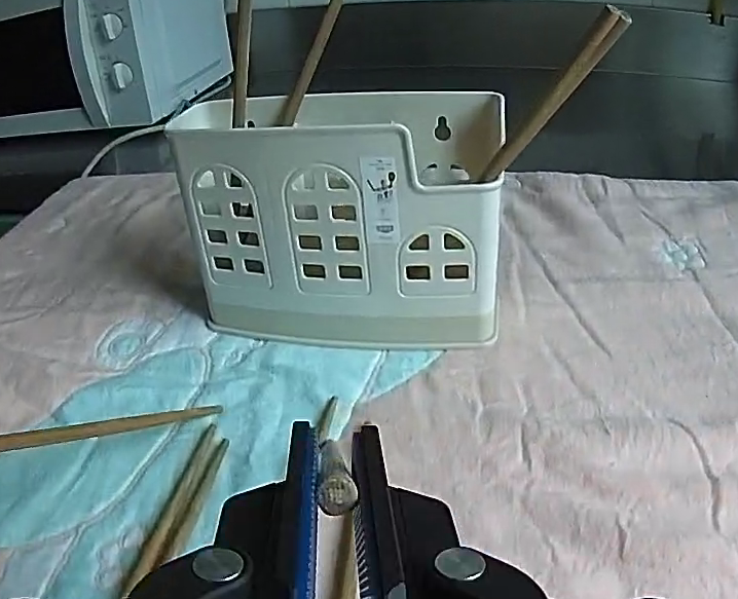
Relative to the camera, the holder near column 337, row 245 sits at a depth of 364 mm.
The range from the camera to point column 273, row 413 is 354 mm.
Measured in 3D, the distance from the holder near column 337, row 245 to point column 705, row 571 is 263 mm.
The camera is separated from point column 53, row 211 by 631 mm.
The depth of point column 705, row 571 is 240 mm.
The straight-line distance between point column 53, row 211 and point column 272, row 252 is 390 mm.
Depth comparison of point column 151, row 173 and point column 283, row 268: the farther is point column 151, row 173.
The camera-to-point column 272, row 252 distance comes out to 376 mm.
